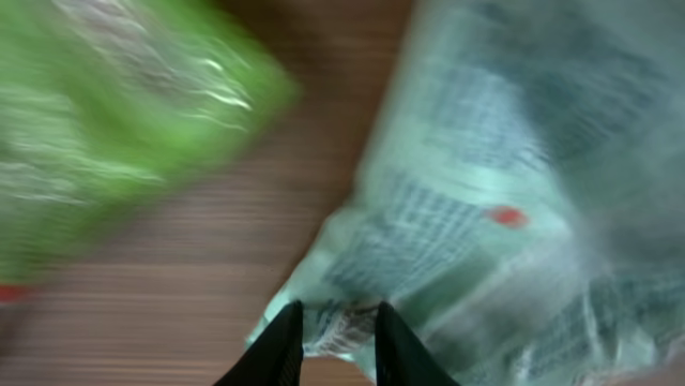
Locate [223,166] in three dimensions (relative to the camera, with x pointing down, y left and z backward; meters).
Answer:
(-0.006, 0.029, -0.088)

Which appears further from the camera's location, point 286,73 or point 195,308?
point 195,308

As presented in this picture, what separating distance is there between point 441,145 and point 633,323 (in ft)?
0.27

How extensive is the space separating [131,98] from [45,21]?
0.02 metres

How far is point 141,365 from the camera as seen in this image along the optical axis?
0.13 m

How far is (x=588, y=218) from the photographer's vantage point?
9.0cm

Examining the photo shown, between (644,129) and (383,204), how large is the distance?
62 millimetres

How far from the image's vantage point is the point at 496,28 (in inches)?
2.76

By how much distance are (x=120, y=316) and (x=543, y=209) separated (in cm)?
13.7

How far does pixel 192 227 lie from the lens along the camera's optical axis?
0.10 meters

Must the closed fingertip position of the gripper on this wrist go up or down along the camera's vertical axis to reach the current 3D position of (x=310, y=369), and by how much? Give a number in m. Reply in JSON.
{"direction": "down", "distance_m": 0.029}

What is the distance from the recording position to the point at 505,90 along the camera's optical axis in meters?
0.08

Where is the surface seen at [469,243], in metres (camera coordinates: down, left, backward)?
(0.014, -0.035, -0.094)

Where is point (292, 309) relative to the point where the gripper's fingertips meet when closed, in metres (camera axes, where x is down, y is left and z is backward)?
(-0.006, 0.011, 0.009)

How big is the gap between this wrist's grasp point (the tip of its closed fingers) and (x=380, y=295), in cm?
1.5

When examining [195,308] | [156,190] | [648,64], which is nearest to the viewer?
[648,64]

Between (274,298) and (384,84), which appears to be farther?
(274,298)

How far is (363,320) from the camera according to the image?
4.13 inches

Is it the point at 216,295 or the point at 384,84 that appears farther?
the point at 216,295

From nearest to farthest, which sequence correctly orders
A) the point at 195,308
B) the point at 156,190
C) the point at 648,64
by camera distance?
the point at 648,64, the point at 156,190, the point at 195,308

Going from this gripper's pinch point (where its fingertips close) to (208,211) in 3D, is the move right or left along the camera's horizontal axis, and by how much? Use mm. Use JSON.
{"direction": "left", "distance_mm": 36}

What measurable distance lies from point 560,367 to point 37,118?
0.17 metres

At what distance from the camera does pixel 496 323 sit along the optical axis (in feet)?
0.35

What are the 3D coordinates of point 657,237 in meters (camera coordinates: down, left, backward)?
(0.012, -0.083, -0.090)

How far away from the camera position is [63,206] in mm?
97

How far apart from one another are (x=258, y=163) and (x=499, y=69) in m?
0.06

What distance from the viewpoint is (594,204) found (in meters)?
0.09
